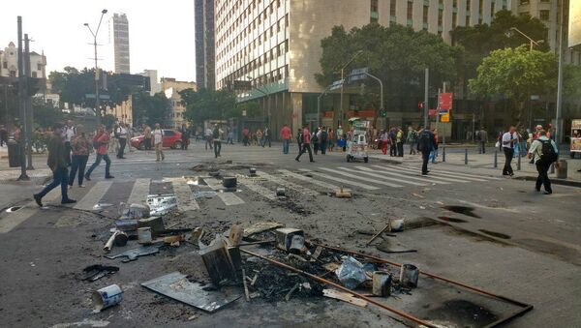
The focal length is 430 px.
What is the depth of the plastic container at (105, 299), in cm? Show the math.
Opposite edges: (92, 302), (122, 291)
Real size ≈ 31.3 cm
Apparent size = sqrt((122 - 92)^2 + (302 - 291)^2) = 32 px
Distance = focal length * real size / apparent size = 430 * 31.3 / 32 = 420.6 cm
